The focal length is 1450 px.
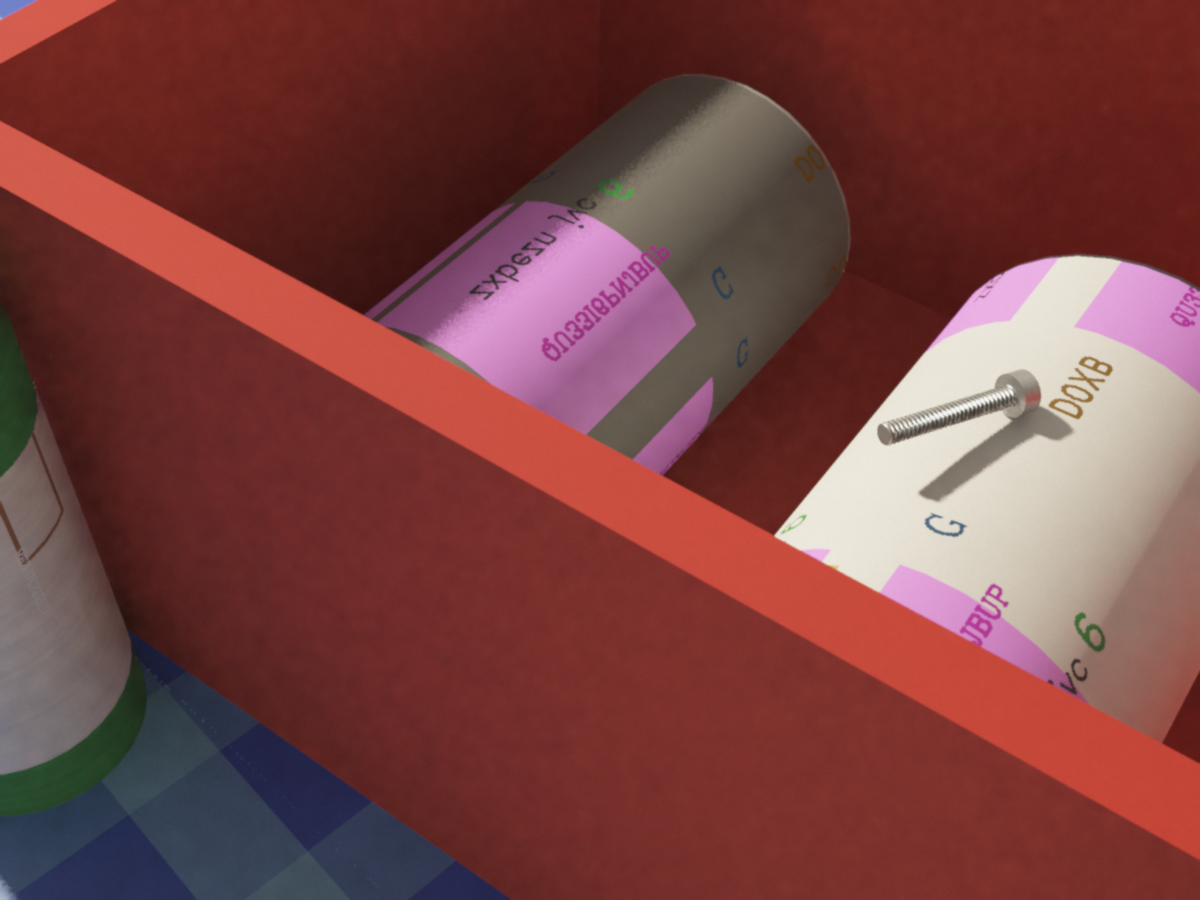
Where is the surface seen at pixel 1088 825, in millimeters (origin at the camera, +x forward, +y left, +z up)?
(150, -51, -39)

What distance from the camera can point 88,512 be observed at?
0.275 m

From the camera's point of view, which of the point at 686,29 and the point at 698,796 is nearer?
the point at 698,796

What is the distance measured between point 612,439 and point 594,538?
0.103 meters

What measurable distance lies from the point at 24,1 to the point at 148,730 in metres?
0.289

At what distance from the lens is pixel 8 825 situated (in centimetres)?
27.4

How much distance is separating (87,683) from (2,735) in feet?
0.054

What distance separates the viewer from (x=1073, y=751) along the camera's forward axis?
15.1 centimetres

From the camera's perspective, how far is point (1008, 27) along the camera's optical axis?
1.026ft

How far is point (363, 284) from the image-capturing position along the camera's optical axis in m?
0.346

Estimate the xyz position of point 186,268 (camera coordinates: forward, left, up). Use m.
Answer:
(0.200, 0.057, 0.025)

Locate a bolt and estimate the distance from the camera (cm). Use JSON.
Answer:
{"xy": [1003, 398], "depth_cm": 24.0}

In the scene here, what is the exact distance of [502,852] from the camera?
0.254 metres

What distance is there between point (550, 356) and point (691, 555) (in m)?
0.108

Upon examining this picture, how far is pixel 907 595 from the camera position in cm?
21.9

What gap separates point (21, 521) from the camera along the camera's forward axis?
0.230m

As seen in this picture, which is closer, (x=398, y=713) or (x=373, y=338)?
(x=373, y=338)

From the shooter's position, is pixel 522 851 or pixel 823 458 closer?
pixel 522 851
